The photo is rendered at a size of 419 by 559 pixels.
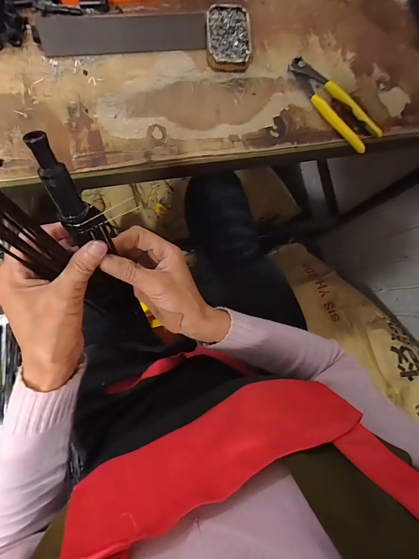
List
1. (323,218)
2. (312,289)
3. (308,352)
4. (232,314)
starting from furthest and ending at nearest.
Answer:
(323,218), (312,289), (308,352), (232,314)

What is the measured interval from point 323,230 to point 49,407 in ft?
3.37

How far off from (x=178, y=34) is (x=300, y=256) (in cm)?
66.5

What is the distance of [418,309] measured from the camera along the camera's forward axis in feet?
2.56

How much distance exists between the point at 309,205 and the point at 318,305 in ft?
1.52

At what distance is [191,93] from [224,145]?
0.285 feet

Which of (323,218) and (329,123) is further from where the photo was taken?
(323,218)

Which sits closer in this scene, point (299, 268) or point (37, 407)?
point (37, 407)

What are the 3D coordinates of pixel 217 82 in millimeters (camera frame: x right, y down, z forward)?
(11, -282, 405)

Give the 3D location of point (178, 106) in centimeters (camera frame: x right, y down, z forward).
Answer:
(-4.3, -24.1, 39.4)

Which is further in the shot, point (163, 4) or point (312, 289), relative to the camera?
point (312, 289)

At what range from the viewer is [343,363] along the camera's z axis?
15.99 inches

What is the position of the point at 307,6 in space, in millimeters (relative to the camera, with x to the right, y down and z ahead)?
(147, -411, 428)

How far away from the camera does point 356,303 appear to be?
2.651 ft

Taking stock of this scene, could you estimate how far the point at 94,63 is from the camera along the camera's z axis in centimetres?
38.5

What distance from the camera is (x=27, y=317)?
23.0cm

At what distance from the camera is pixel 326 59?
42.5 centimetres

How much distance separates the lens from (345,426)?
8.41 inches

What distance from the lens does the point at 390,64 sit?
0.43m

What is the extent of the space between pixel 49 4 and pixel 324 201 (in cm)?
89.1

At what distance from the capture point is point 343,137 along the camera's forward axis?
0.40 m

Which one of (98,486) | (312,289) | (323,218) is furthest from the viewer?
(323,218)

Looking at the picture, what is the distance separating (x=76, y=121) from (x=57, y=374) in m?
0.32
